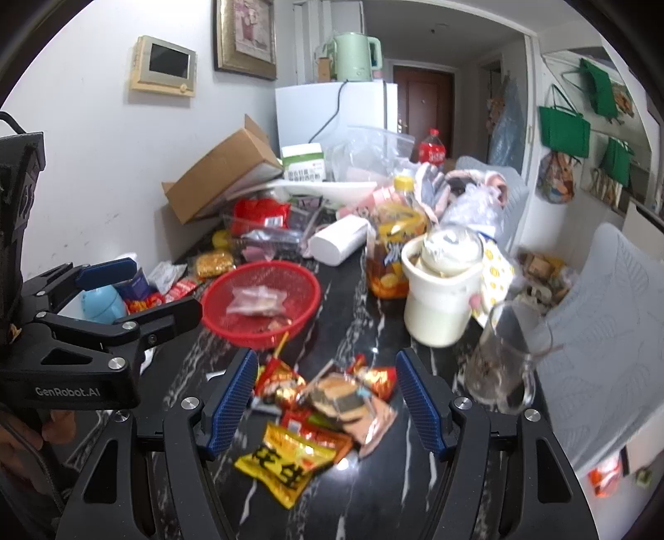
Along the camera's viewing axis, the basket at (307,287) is 39.6 cm out.
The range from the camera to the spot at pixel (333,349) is 34.8 cm.
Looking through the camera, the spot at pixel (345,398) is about 25.3 cm away.
